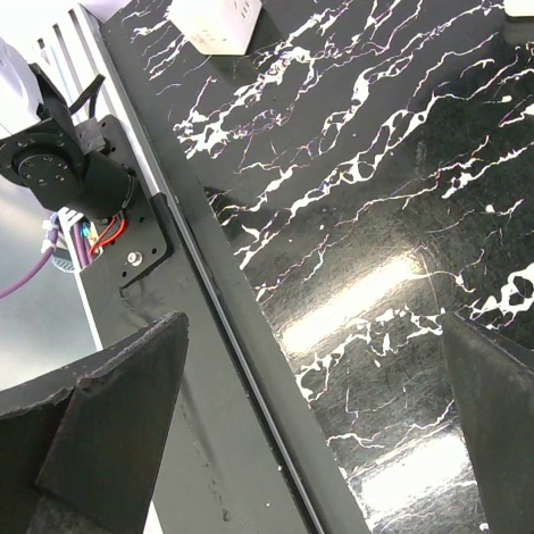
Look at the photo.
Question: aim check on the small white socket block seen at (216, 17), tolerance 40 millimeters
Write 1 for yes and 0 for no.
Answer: 0

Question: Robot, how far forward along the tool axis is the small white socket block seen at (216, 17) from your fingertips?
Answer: 0.356 meters

